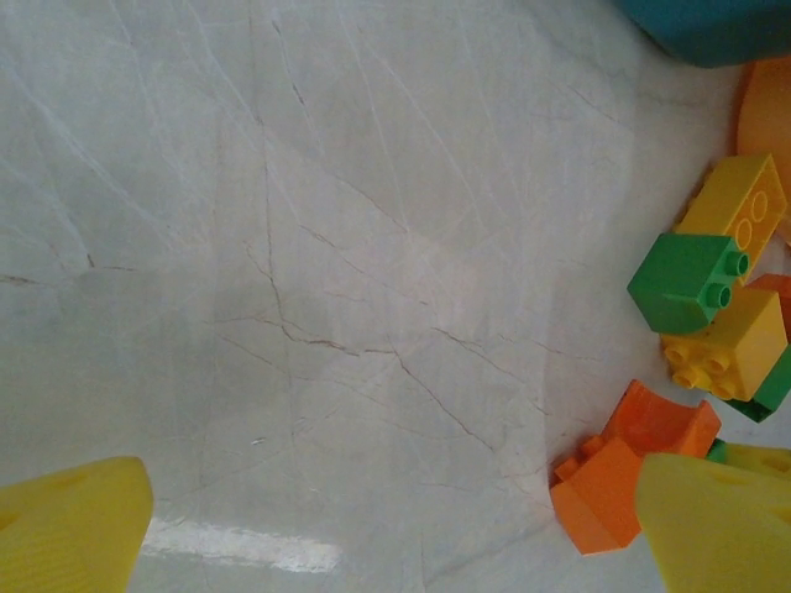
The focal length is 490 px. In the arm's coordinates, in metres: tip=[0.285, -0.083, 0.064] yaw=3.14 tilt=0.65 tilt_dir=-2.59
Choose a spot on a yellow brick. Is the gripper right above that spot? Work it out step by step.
Yellow brick: at (726, 358)
Going straight down, the gripper lands at: (296, 408)
Offset right in the picture ≈ 0.173 m
Offset up in the picture ≈ -0.006 m (measured in the arm's xy plane; from this camera angle, the point appears above the landing spot)
Picture right, in the arm's axes = (cos(yaw), sin(yaw)) = (cos(3.14), sin(3.14)) = (-1.000, 0.002)
Picture up, in the arm's axes = (-sin(yaw), cos(yaw)) = (-0.002, -1.000)
Move = offset right × picture right + offset up × picture up = 0.173 × (-1.000, 0.002) + (-0.006) × (-0.002, -1.000) = (-0.173, 0.006) m
Goal = tip + move = (0.285, -0.083) + (-0.173, 0.006) = (0.112, -0.077) m
Length of the move = √((-0.173)² + 0.006²) = 0.173 m
Lined up (within 0.02 m)? 0.173 ≥ 0.02, so no
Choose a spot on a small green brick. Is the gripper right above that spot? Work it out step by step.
Small green brick: at (680, 287)
Going straight down, the gripper lands at: (296, 408)
Offset right in the picture ≈ 0.146 m
Offset up in the picture ≈ 0.025 m
Picture right, in the arm's axes = (cos(yaw), sin(yaw)) = (cos(3.14), sin(3.14)) = (-1.000, 0.002)
Picture up, in the arm's axes = (-sin(yaw), cos(yaw)) = (-0.002, -1.000)
Move = offset right × picture right + offset up × picture up = 0.146 × (-1.000, 0.002) + 0.025 × (-0.002, -1.000) = (-0.146, -0.025) m
Goal = tip + move = (0.285, -0.083) + (-0.146, -0.025) = (0.139, -0.108) m
Length of the move = √((-0.146)² + (-0.025)²) = 0.148 m
Lined up (within 0.02 m)? 0.148 ≥ 0.02, so no
